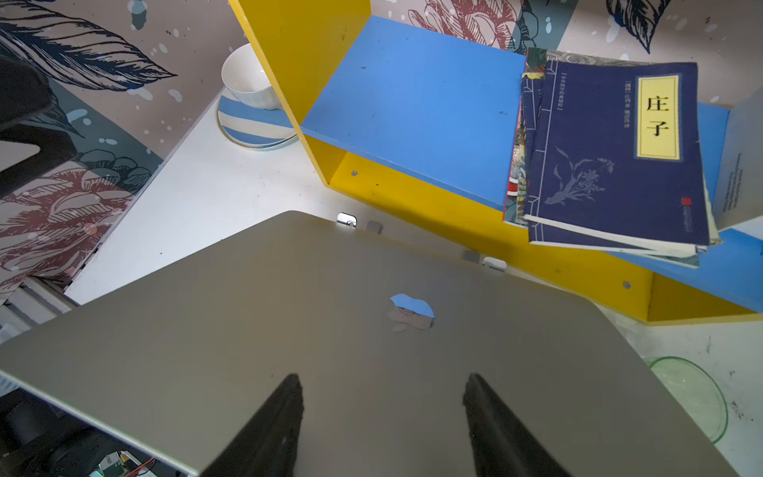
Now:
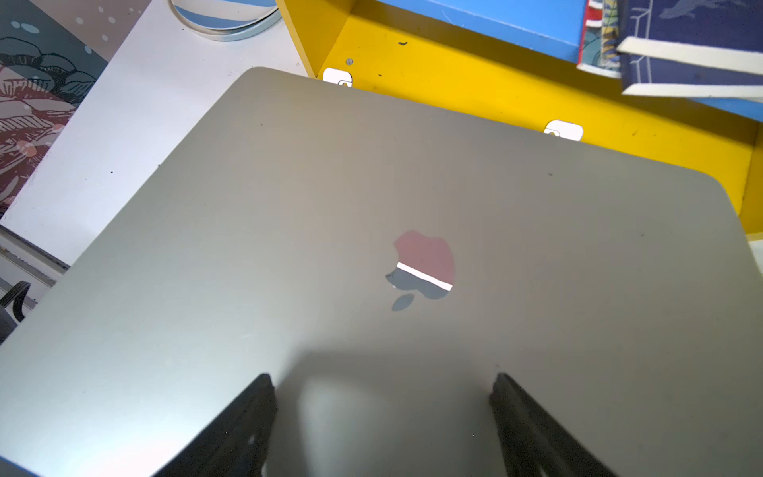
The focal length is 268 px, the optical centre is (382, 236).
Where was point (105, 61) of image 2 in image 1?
[160, 158]
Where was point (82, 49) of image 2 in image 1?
[144, 151]
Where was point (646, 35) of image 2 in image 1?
[537, 214]
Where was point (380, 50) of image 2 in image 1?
[377, 165]
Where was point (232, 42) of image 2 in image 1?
[262, 152]
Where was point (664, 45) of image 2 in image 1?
[548, 220]
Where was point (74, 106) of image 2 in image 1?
[131, 193]
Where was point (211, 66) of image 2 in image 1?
[246, 170]
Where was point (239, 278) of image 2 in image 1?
hidden
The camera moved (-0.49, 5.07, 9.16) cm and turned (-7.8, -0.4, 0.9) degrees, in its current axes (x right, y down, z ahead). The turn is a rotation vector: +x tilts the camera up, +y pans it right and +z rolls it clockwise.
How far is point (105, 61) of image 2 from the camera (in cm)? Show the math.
In image 1: (160, 158)
Lens distortion: small, but non-square pixels can throw off triangulation
Depth ~ 44.3 cm
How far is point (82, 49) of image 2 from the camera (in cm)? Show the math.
In image 1: (144, 151)
Lens distortion: small, but non-square pixels can throw off triangulation
Depth ~ 41.5 cm
